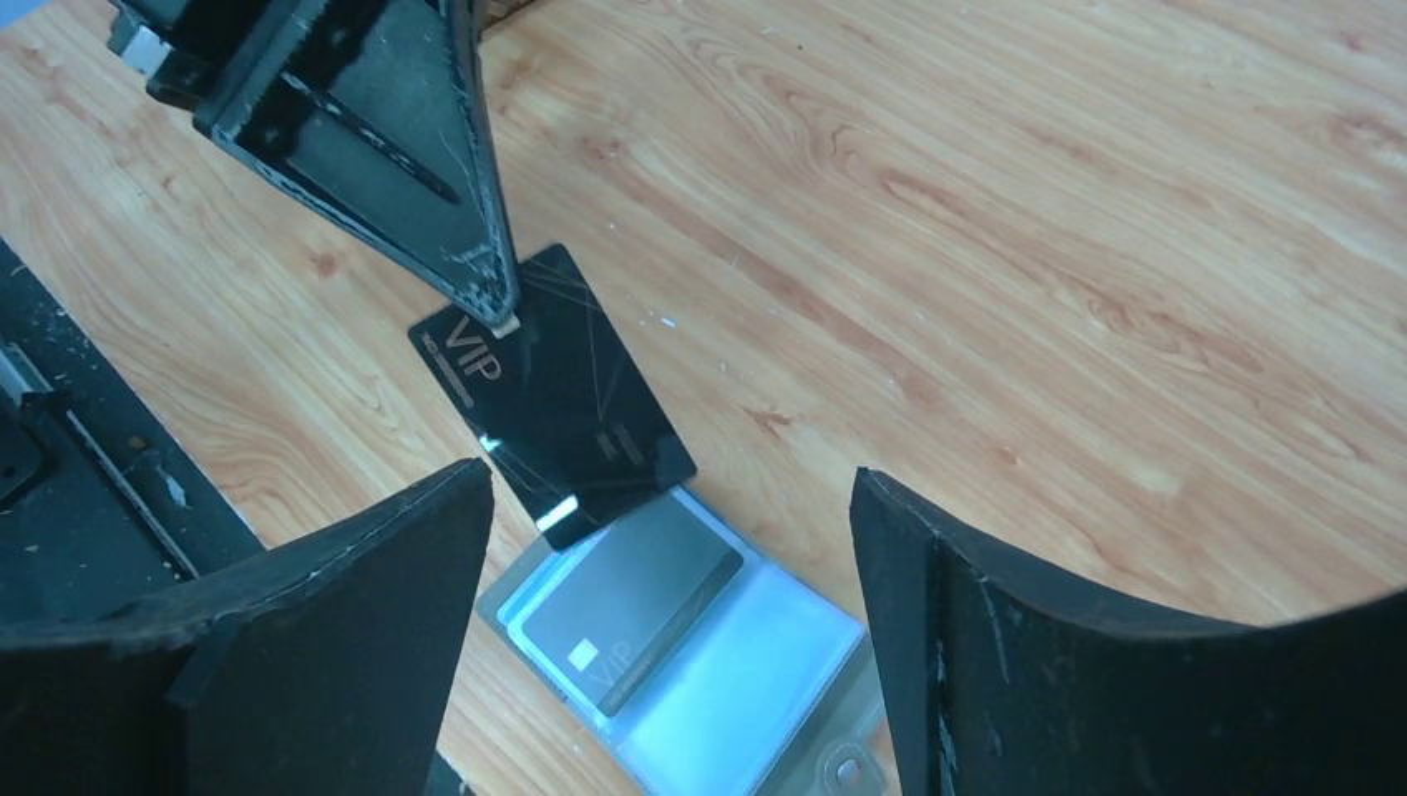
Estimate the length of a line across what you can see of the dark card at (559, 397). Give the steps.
Real size ≈ 5.0 cm
Opposite edges: (483, 443), (628, 356)
Apparent size = √((628 - 483)² + (443 - 356)²) = 169 px
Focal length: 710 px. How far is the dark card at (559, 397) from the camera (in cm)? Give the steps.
Distance from the camera = focal length · real size / apparent size = 710 · 5.0 / 169 = 21.0 cm
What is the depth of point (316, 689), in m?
0.083
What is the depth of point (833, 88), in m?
0.429
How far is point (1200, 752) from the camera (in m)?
0.050
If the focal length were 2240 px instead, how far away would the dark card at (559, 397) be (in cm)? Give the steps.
Distance from the camera = focal length · real size / apparent size = 2240 · 5.0 / 169 = 66.3 cm
